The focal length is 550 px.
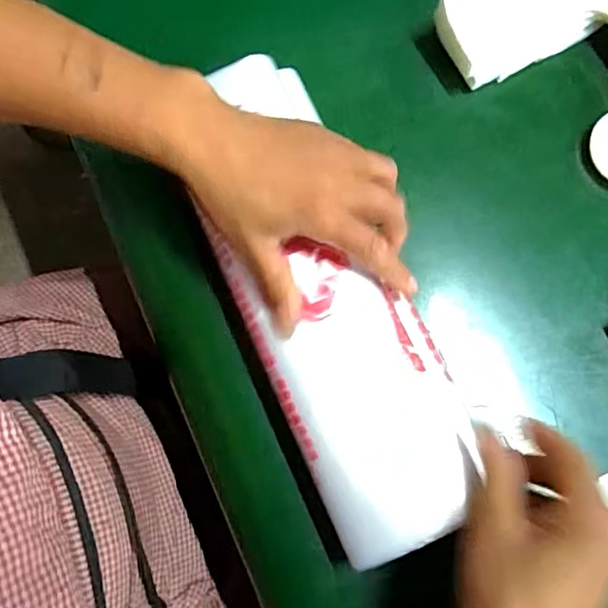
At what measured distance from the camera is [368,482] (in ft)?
0.963

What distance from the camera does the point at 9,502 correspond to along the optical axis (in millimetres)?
252

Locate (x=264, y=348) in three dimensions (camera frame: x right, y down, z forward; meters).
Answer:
(-0.022, 0.025, 0.315)

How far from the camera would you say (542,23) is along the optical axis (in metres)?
0.381

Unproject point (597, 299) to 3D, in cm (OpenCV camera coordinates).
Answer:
(19.1, -0.3, 36.0)

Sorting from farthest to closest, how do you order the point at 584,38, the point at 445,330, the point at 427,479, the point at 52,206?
the point at 52,206, the point at 584,38, the point at 445,330, the point at 427,479

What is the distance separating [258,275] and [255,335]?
0.119ft

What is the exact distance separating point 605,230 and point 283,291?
0.746 ft

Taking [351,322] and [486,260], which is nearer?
[351,322]

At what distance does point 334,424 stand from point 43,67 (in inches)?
9.03

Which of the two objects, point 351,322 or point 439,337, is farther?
point 439,337

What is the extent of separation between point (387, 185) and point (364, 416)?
0.433ft

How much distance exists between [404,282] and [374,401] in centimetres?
7.0

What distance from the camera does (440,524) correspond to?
0.924 feet

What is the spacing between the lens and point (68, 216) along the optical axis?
3.778 ft

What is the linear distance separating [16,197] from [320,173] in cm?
104.6

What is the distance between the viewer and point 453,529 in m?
0.280

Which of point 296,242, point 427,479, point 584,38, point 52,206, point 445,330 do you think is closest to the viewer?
point 427,479

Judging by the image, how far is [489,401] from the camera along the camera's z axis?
0.341 metres

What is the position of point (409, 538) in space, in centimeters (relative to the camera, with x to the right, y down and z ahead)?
(5.4, 12.0, 28.3)

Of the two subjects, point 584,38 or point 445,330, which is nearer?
point 445,330

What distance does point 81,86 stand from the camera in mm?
266

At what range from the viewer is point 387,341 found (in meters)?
0.311
